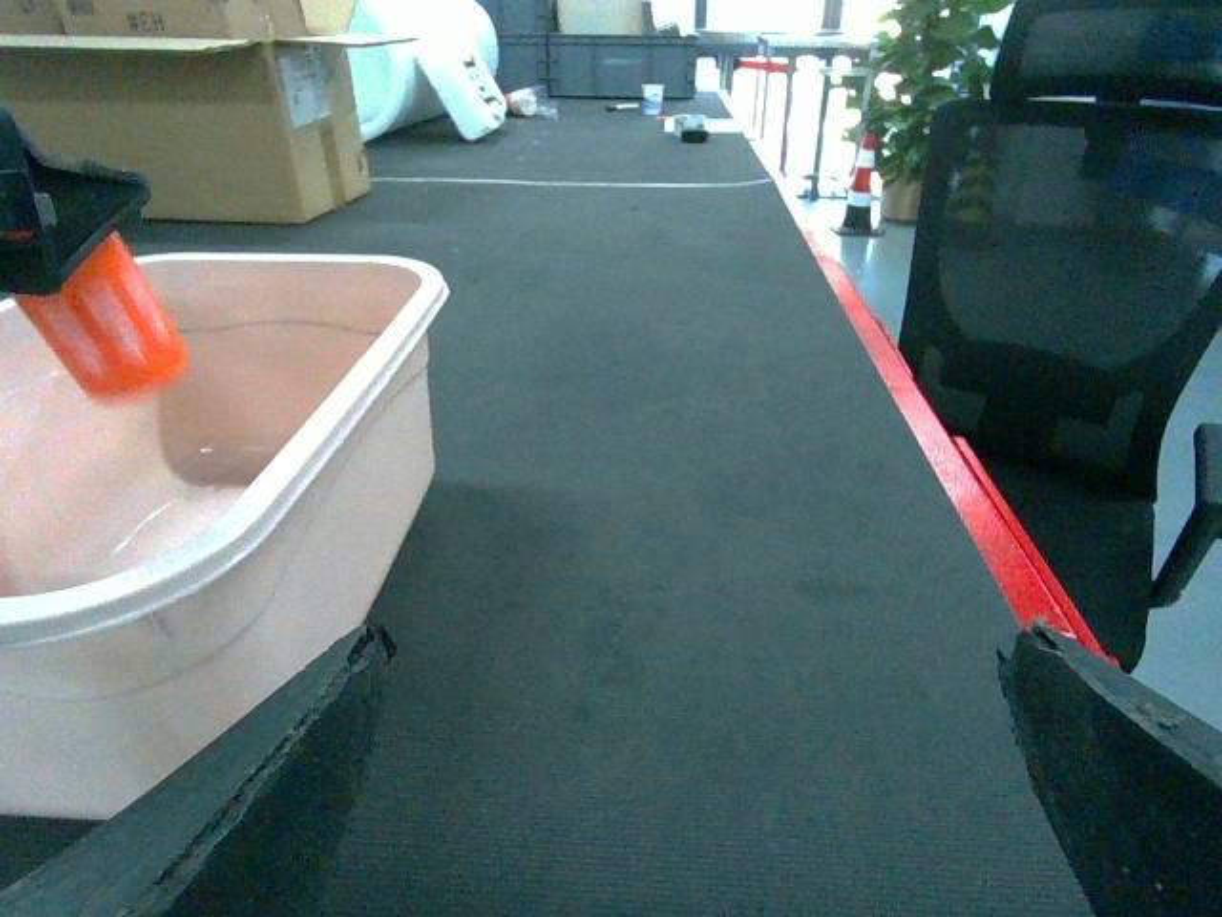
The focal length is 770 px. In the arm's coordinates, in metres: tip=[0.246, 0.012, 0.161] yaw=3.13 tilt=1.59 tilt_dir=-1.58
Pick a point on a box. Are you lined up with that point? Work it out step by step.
Box: pixel (285, 497)
Going straight down, the gripper lands: below the image
Gap right in the image ≈ -0.126 m
Gap up in the image ≈ 0.147 m
Image right, in the arm's axes = (cos(yaw), sin(yaw)) = (cos(3.13), sin(3.13)) = (-1.000, 0.012)
Image up, in the arm's axes = (-sin(yaw), cos(yaw)) = (-0.012, -1.000)
Move = gap right × image right + gap up × image up = -0.126 × (-1.000, 0.012) + 0.147 × (-0.012, -1.000) = (0.124, -0.149) m
Target = tip + move = (0.246, 0.012) + (0.124, -0.149) = (0.370, -0.137) m
Length of the move = √(0.124² + (-0.149)²) = 0.194 m
Lined up (within 0.02 m)? 0.194 ≥ 0.02, so no
